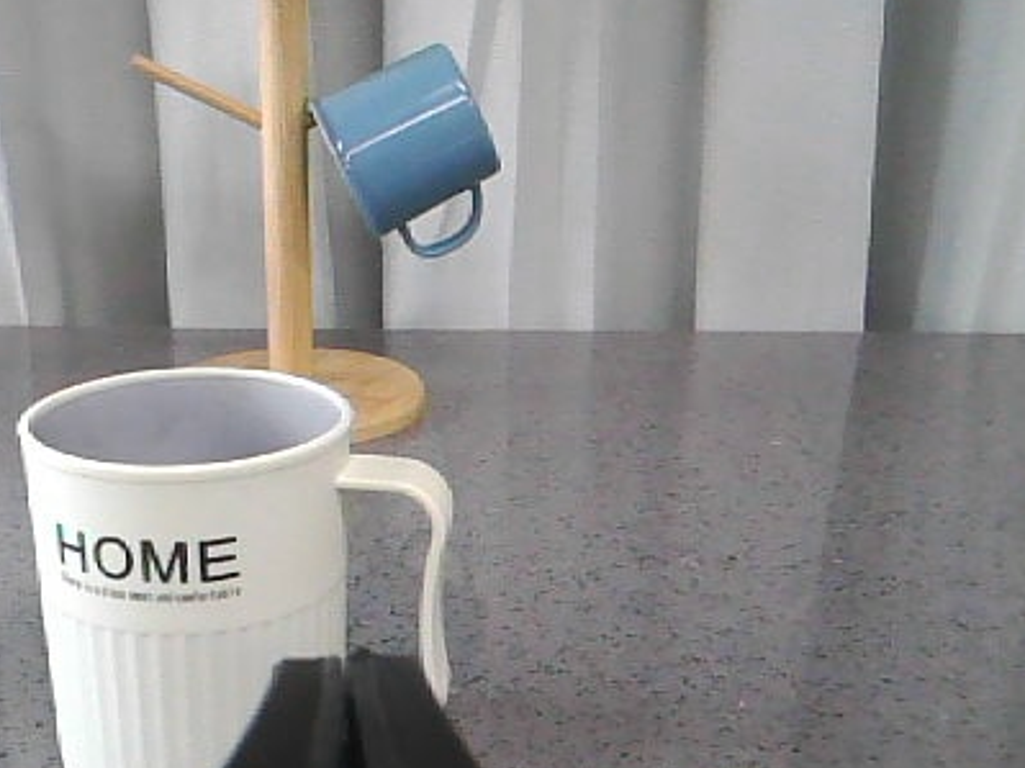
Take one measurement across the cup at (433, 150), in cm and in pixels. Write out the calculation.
Real size ≈ 6.5 cm
Opposite edges: (354, 189), (486, 126)
Apparent size = √((486 − 354)² + (189 − 126)²) = 146 px
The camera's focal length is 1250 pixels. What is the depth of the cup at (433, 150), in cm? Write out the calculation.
Distance = focal length × real size / apparent size = 1250 × 6.5 / 146 = 55.7 cm
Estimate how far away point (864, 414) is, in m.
0.588
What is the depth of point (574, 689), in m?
0.371
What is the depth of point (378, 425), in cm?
57.0
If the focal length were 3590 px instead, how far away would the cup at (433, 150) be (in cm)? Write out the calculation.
Distance = focal length × real size / apparent size = 3590 × 6.5 / 146 = 159.8 cm
